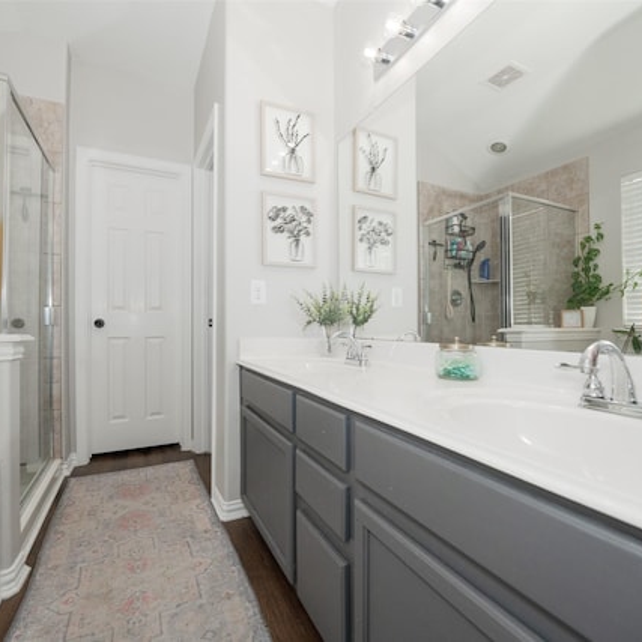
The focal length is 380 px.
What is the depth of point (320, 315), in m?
1.988
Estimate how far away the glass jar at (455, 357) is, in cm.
122.2
